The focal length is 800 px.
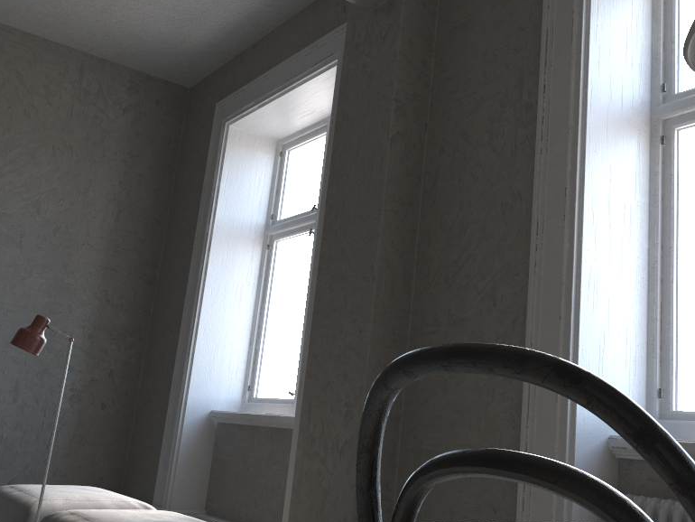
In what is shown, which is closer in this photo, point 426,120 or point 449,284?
point 449,284

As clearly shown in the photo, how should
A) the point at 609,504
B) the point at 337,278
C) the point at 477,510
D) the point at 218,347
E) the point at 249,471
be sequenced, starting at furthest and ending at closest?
1. the point at 218,347
2. the point at 249,471
3. the point at 337,278
4. the point at 477,510
5. the point at 609,504

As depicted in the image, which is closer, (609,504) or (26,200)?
(609,504)

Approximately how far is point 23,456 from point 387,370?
522cm

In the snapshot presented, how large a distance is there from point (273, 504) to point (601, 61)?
2870 millimetres

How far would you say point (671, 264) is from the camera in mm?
2775

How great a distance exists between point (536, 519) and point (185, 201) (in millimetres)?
3929

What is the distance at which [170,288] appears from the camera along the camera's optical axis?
5.71 m

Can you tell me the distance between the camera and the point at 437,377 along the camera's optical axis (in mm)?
3119

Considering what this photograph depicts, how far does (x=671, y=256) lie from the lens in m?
2.78

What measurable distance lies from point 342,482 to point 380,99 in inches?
63.8

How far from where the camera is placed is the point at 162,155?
19.9ft

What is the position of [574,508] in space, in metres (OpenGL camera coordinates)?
(0.70, -0.77, -2.45)

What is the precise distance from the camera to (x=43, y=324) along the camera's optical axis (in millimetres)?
2721

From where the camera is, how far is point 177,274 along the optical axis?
565cm

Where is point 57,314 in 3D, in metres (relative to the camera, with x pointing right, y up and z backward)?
(-1.93, -0.35, -5.54)

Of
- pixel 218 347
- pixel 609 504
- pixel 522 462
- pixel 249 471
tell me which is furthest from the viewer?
pixel 218 347

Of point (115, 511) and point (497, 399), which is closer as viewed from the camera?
point (497, 399)

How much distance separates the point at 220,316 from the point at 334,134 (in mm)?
1887

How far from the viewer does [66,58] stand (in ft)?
18.9

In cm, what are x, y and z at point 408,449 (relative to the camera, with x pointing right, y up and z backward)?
(24, -74, -318)

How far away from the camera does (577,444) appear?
250 centimetres

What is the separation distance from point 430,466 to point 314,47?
161 inches
